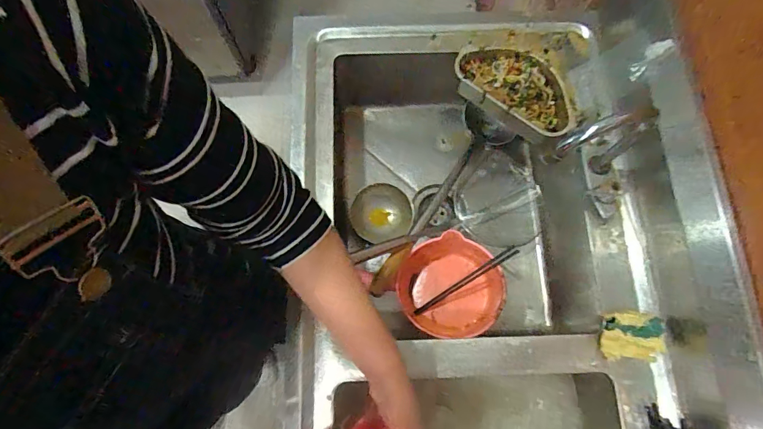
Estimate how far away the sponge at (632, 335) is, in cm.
57.3
